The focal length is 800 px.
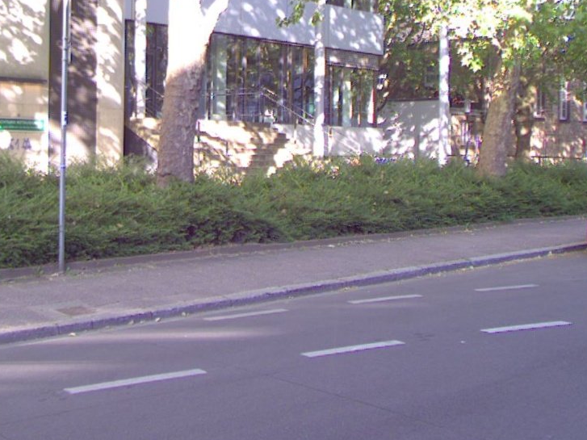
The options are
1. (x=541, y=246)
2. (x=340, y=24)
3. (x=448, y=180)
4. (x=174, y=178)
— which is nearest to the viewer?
(x=174, y=178)

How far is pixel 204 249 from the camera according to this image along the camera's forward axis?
10860 millimetres

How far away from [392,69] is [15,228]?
125 feet

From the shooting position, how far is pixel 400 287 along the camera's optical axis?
32.2 feet

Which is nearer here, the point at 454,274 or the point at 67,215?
the point at 67,215

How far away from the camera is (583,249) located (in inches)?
561

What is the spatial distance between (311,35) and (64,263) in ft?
78.6

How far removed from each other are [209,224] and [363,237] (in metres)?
3.39

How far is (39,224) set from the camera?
9181 millimetres

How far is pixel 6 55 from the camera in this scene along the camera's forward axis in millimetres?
16868

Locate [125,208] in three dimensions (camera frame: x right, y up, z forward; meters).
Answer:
(-2.21, 0.13, 10.39)

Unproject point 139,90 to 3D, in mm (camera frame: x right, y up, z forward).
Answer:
(-4101, 3295, 20871)

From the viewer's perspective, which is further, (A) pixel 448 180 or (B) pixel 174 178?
(A) pixel 448 180

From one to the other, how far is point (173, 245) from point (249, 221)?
1467 millimetres

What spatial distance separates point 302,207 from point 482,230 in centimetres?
419

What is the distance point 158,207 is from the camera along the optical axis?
10622 mm

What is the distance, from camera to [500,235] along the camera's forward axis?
1489 cm

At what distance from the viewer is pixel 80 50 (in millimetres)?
18324

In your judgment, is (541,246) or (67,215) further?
(541,246)

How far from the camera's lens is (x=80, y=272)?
29.9 feet

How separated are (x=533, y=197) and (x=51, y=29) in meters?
11.1

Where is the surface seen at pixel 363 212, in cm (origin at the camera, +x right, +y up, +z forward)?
(112, 13, 1362)

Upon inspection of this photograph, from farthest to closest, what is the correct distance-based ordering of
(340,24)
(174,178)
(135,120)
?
1. (340,24)
2. (135,120)
3. (174,178)
